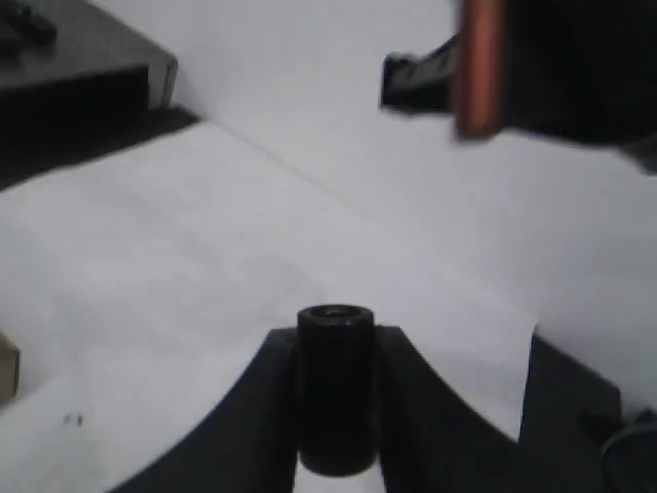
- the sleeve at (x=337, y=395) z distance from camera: 10.6 cm
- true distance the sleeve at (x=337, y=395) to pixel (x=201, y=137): 76.6 cm
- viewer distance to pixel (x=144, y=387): 44.8 cm
